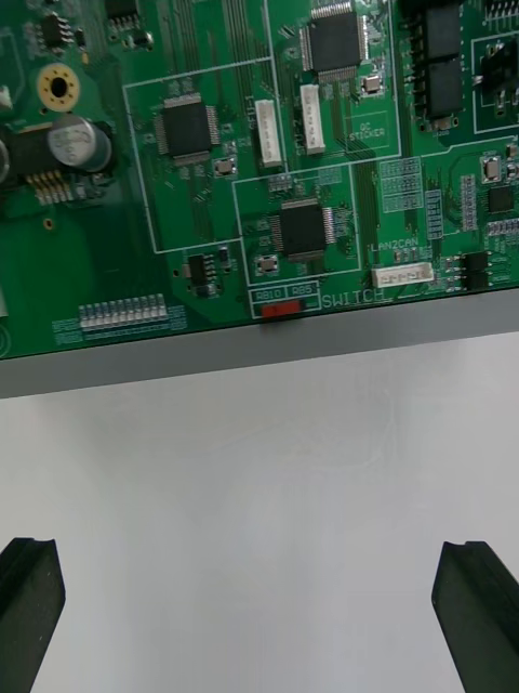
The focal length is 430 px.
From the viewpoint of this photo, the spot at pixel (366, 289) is 99 mm away.
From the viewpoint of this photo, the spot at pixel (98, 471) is 268 mm away.
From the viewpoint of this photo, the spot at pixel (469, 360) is 239 mm away.
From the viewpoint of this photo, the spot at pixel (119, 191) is 96 mm away.
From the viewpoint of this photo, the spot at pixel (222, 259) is 98 mm away.
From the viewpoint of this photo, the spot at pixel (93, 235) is 99 mm away.
